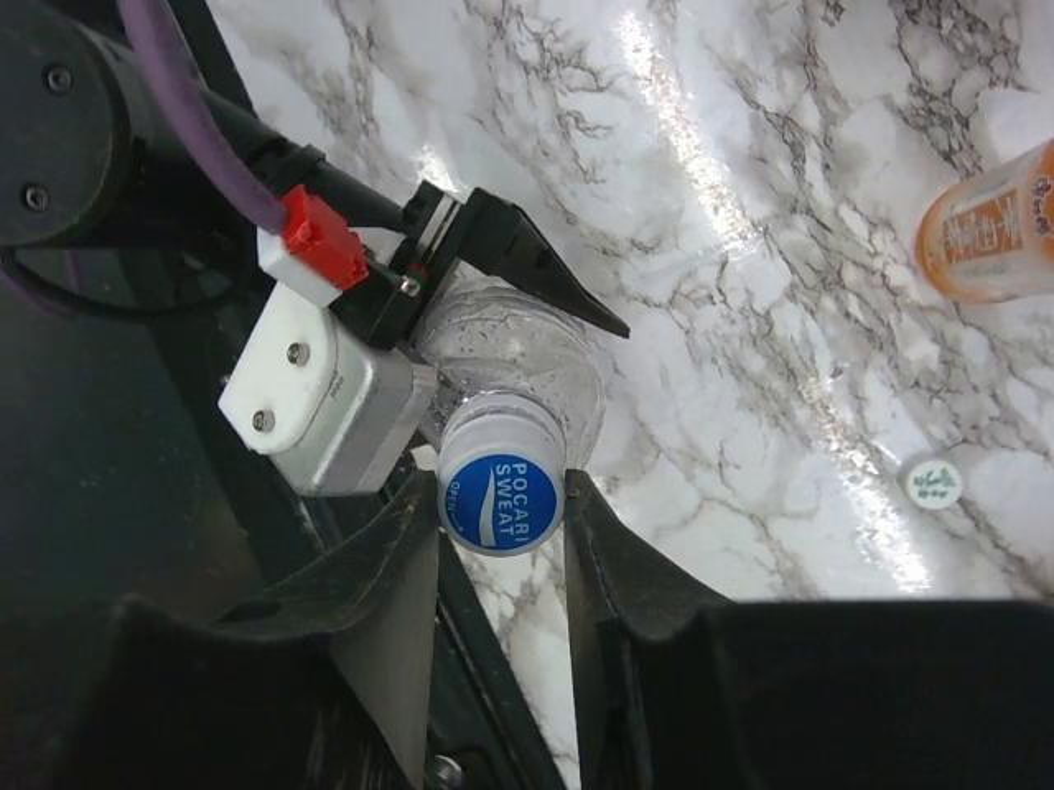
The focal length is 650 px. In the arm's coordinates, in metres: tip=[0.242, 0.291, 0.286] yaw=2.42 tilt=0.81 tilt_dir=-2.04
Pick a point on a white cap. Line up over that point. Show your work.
White cap: pixel (499, 473)
Spot straight below the gripper: (505, 483)
Offset right in the image ≈ 0.001 m
Offset up in the image ≈ 0.005 m
Image right, in the arm's axes = (cos(yaw), sin(yaw)) = (cos(2.42), sin(2.42)) = (-0.751, 0.661)
Image up, in the arm's axes = (-sin(yaw), cos(yaw)) = (-0.661, -0.751)
Move = offset right × image right + offset up × image up = 0.001 × (-0.751, 0.661) + 0.005 × (-0.661, -0.751) = (-0.004, -0.003) m
New position = tip + move = (0.242, 0.291) + (-0.004, -0.003) = (0.238, 0.288) m
Length of the move = √((-0.004)² + (-0.003)²) = 0.005 m
Lined up to begin with (within 0.02 m)? 0.005 < 0.02, so yes
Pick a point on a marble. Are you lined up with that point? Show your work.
Marble: pixel (733, 163)
Spot straight below the gripper: (505, 483)
Offset right in the image ≈ 0.060 m
Offset up in the image ≈ 0.136 m
Image right, in the arm's axes = (cos(yaw), sin(yaw)) = (cos(2.42), sin(2.42)) = (-0.751, 0.661)
Image up, in the arm's axes = (-sin(yaw), cos(yaw)) = (-0.661, -0.751)
Move = offset right × image right + offset up × image up = 0.060 × (-0.751, 0.661) + 0.136 × (-0.661, -0.751) = (-0.135, -0.062) m
New position = tip + move = (0.242, 0.291) + (-0.135, -0.062) = (0.107, 0.229) m
Length of the move = √((-0.135)² + (-0.062)²) = 0.149 m
Lined up (within 0.02 m)? 0.149 ≥ 0.02, so no
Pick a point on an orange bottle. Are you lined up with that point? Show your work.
Orange bottle: pixel (985, 234)
Spot straight below the gripper: (505, 483)
Offset right in the image ≈ 0.156 m
Offset up in the image ≈ 0.074 m
Image right, in the arm's axes = (cos(yaw), sin(yaw)) = (cos(2.42), sin(2.42)) = (-0.751, 0.661)
Image up, in the arm's axes = (-sin(yaw), cos(yaw)) = (-0.661, -0.751)
Move = offset right × image right + offset up × image up = 0.156 × (-0.751, 0.661) + 0.074 × (-0.661, -0.751) = (-0.166, 0.048) m
New position = tip + move = (0.242, 0.291) + (-0.166, 0.048) = (0.076, 0.339) m
Length of the move = √((-0.166)² + 0.048²) = 0.173 m
Lined up (within 0.02 m)? 0.173 ≥ 0.02, so no
